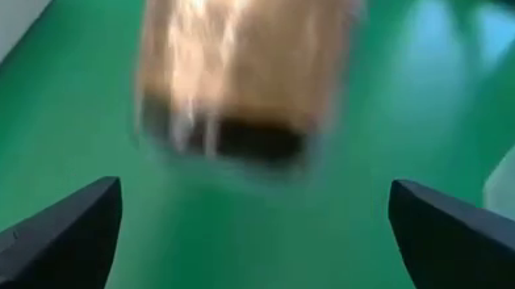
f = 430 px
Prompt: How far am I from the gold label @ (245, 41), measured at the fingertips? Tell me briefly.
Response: The gold label @ (245, 41) lies roughly 4.0 cm from the fingertips.

